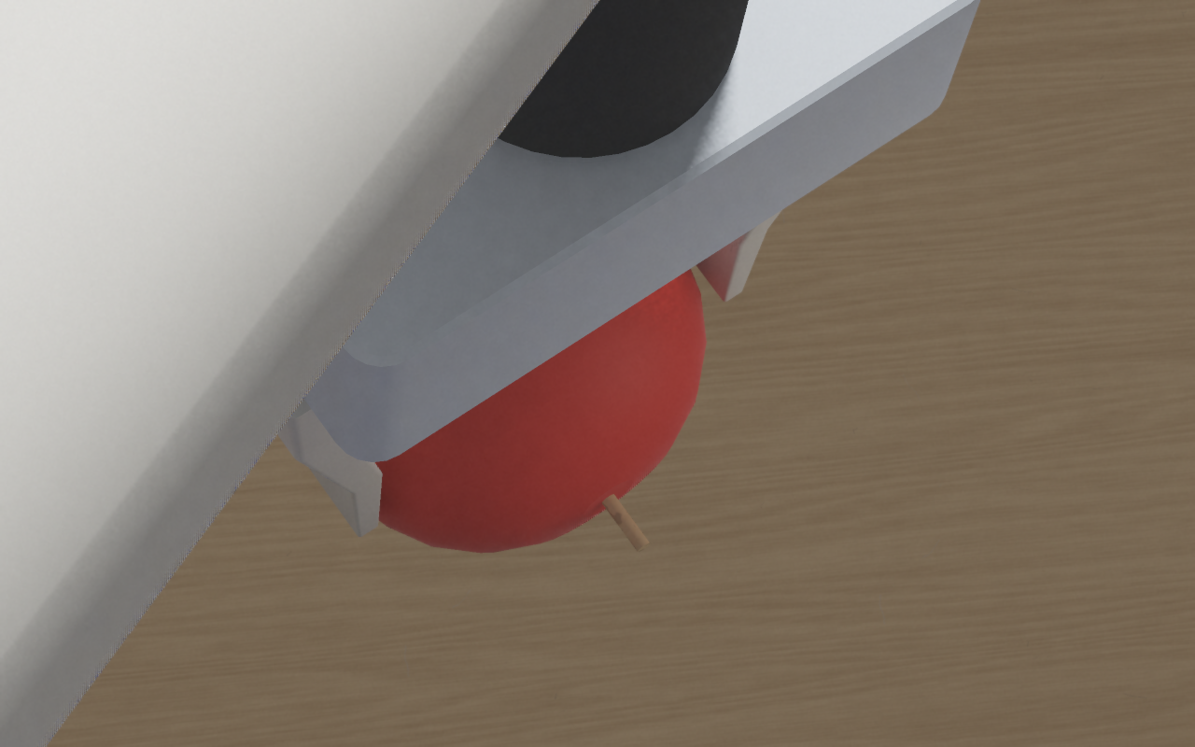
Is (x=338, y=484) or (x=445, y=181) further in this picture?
(x=338, y=484)

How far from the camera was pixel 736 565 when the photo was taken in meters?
2.14

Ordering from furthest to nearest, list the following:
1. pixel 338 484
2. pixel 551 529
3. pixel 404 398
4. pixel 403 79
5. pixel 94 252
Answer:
pixel 551 529, pixel 338 484, pixel 404 398, pixel 403 79, pixel 94 252

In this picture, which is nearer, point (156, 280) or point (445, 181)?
point (156, 280)

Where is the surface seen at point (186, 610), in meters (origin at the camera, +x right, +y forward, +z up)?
(-0.189, 2.090, -0.109)

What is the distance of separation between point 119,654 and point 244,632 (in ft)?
0.19

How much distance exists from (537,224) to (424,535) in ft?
0.47

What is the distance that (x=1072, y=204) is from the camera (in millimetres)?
2275

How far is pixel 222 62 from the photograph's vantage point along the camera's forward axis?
0.39 meters

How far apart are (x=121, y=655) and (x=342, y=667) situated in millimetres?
101

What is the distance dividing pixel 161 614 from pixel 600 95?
151.6 centimetres

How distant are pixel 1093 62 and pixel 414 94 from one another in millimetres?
1946

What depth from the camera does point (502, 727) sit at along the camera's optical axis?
2.08m

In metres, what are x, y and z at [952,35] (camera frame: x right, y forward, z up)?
(0.050, 0.637, 0.047)

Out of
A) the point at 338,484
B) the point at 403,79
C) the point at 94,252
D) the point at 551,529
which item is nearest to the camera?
the point at 94,252

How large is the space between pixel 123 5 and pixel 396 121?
0.03m

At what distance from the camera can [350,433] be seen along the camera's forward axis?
632mm

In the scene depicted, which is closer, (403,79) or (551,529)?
(403,79)

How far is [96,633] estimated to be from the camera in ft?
1.23

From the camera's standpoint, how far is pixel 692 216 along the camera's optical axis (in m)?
0.63

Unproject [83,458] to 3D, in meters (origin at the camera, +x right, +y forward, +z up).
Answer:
(-0.041, 0.367, -0.007)

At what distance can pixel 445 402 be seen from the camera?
0.63 m

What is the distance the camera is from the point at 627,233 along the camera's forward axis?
2.030 ft
